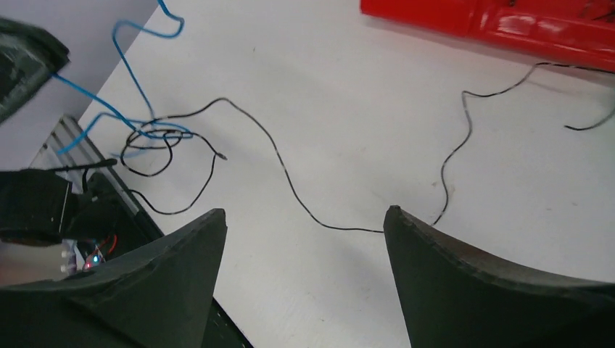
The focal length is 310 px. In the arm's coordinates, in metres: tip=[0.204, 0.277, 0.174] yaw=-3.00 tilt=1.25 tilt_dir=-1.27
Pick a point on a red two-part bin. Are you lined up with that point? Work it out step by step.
Red two-part bin: at (558, 29)
Spot straight below the gripper: (382, 249)
Offset right in the image ≈ 0.157 m
Offset up in the image ≈ 0.153 m
Image right, in the arm's axes = (cos(yaw), sin(yaw)) = (cos(-3.00), sin(-3.00)) = (-0.990, -0.141)
Image up, in the arm's axes = (-sin(yaw), cos(yaw)) = (0.141, -0.990)
Move = offset right · image right + offset up · image up = 0.157 · (-0.990, -0.141) + 0.153 · (0.141, -0.990) = (-0.134, -0.174) m
Goal = tip + move = (0.204, 0.277) + (-0.134, -0.174) = (0.070, 0.103) m
Length of the move = √((-0.134)² + (-0.174)²) = 0.220 m
Lined up (within 0.02 m)? 0.220 ≥ 0.02, so no
